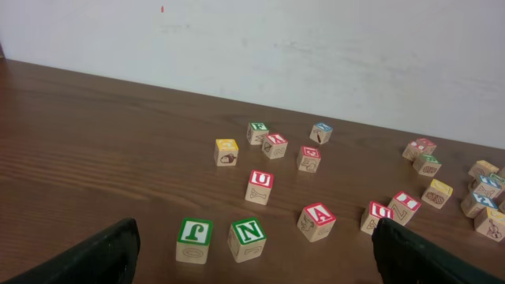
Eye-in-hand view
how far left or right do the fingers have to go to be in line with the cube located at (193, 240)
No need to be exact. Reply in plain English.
About 56 mm to the left.

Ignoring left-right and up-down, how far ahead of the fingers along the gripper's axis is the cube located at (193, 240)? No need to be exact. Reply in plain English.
The cube located at (193, 240) is 104 mm ahead.

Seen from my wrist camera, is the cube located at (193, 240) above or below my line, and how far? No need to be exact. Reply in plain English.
Just 116 mm down.

